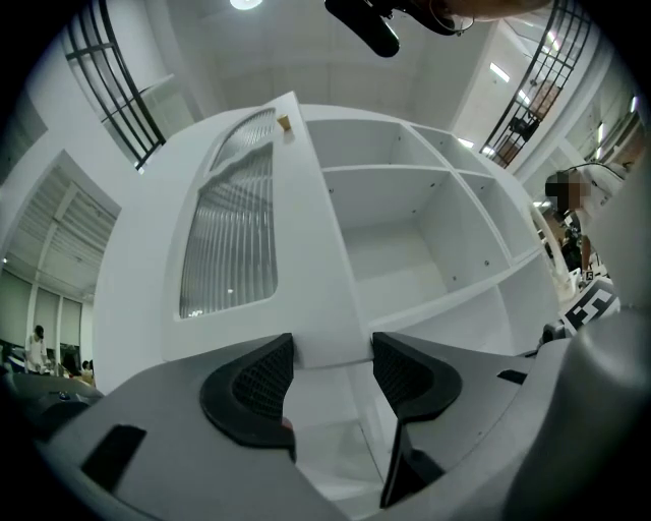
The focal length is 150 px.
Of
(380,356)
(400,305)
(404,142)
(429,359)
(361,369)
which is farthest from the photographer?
(404,142)

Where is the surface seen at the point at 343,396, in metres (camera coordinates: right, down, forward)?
(0.037, 0.354, 0.318)

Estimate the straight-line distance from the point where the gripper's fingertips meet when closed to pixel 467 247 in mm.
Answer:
460

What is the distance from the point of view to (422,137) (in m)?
0.413

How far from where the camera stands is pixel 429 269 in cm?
47.2

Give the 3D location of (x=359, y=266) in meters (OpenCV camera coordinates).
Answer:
(0.095, 0.022, 0.471)

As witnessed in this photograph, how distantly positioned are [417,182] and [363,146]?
31.2cm

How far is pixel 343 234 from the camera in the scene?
51.0cm

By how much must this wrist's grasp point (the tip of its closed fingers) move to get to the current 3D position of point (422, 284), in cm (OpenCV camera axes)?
(29.6, 2.9, 34.1)

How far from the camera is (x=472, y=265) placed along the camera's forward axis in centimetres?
33.9

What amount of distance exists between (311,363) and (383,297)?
1.267 ft

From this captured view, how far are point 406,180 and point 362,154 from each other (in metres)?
0.318

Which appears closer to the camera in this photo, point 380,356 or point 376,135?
point 380,356

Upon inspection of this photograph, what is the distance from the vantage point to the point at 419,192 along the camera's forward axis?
1.352ft

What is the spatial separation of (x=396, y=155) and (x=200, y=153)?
48.30 inches

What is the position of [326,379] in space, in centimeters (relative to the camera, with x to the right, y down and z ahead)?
(-0.8, 30.8, 33.5)

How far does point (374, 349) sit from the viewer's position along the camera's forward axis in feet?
0.283

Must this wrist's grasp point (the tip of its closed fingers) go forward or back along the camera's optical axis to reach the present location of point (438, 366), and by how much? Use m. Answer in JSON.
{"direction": "back", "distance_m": 0.068}

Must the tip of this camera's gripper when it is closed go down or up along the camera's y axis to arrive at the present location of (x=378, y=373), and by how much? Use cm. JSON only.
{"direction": "down", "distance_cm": 1.8}

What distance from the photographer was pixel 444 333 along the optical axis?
388mm

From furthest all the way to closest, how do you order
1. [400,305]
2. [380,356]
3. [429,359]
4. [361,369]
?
[400,305] > [361,369] > [380,356] > [429,359]

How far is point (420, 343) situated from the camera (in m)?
0.064

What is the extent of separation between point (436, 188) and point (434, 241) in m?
0.178

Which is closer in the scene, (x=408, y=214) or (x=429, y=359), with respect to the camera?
(x=429, y=359)

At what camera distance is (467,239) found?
1.129 feet

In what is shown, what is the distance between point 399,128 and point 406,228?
410mm

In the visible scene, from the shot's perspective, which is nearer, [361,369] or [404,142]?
[361,369]
